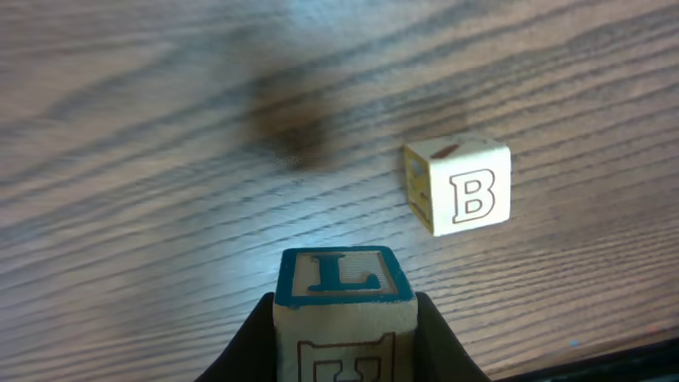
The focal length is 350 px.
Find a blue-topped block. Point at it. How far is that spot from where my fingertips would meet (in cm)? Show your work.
Where the fingertips would meet: at (337, 313), depth ≈ 9.5 cm
Blue-topped block: at (333, 275), depth ≈ 8.6 cm
Forward = object depth - fingertip depth = 8.6 - 9.5 = -0.9 cm
Right of the fingertips ≈ -0.1 cm
Down from the fingertips ≈ -1.3 cm
Straight-line distance = sqrt(forward^2 + right^2 + down^2) = sqrt((-0.9)^2 + (-0.1)^2 + (-1.3)^2) = 1.6 cm
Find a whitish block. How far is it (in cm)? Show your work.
Position in the image: (345, 302)
Opposite edges: (274, 314), (416, 314)
Size in pixels = 416 - 274 = 142 px
Real size ≈ 3.0 cm
Depth = focal length * real size / size in pixels = 350 * 3.0 / 142 = 7.4 cm
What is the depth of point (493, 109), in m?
0.145
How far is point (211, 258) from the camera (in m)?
0.152
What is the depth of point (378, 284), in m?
0.081
